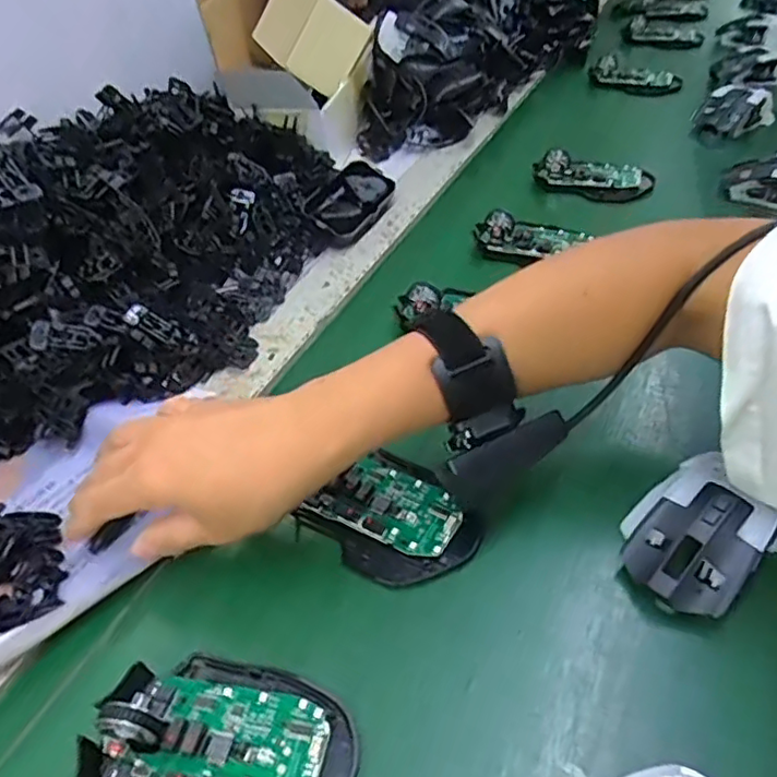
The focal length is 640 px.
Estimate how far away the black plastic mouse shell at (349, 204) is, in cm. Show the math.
Endpoints: (319, 230), (383, 173)
Actual size ≈ 8.0 cm
Size in pixels = √((383 - 319)² + (230 - 173)²) = 86 px
Distance = focal length × actual size / size in pixels = 640 × 8.0 / 86 = 59.5 cm
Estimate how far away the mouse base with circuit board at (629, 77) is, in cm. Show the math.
Endpoints: (589, 67), (681, 87)
Actual size ≈ 12.6 cm
Size in pixels = √((681 - 589)² + (87 - 67)²) = 94 px
Distance = focal length × actual size / size in pixels = 640 × 12.6 / 94 = 85.8 cm
